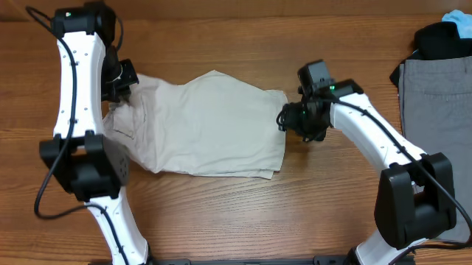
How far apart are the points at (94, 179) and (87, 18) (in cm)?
26.1
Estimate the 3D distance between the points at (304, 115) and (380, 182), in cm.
29.9
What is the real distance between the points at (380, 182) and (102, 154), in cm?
39.6
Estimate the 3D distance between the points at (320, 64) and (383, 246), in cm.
36.2
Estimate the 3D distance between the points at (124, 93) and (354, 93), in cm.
47.0
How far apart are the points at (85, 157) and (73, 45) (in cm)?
17.9
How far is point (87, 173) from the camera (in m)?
0.529
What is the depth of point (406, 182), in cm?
44.4
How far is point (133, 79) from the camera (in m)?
0.714
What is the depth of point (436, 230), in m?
0.468
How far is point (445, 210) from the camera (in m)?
0.467
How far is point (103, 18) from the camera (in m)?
0.573
